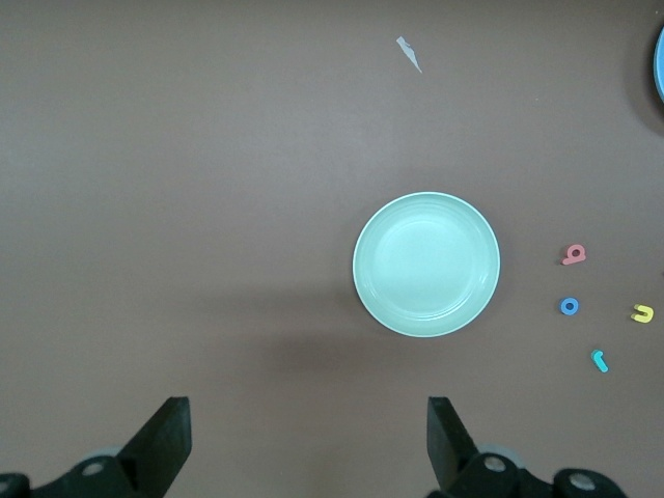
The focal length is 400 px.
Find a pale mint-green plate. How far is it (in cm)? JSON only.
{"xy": [427, 254], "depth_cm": 55.7}
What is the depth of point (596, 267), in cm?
56.2
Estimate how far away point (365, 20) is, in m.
0.525
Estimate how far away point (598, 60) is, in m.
0.529
